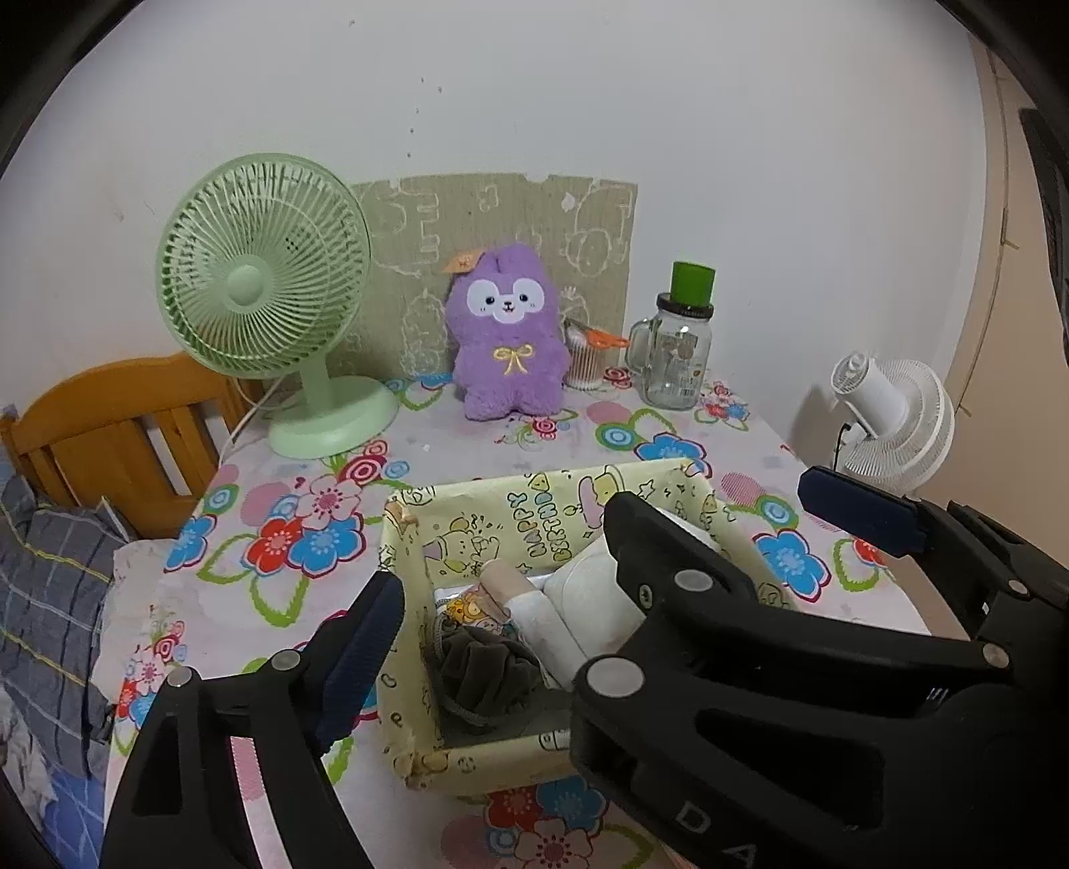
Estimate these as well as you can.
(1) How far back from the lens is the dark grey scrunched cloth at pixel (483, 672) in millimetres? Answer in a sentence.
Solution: The camera sees the dark grey scrunched cloth at pixel (483, 672) at a depth of 181 millimetres.
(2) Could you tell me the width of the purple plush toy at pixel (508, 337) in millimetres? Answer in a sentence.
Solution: The width of the purple plush toy at pixel (508, 337) is 126 millimetres.
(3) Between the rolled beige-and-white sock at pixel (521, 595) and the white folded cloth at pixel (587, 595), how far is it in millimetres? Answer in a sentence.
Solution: The distance of the white folded cloth at pixel (587, 595) from the rolled beige-and-white sock at pixel (521, 595) is about 38 millimetres.
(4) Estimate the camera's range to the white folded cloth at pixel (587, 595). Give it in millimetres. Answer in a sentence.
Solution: Relative to the camera, the white folded cloth at pixel (587, 595) sits at a depth of 215 millimetres.
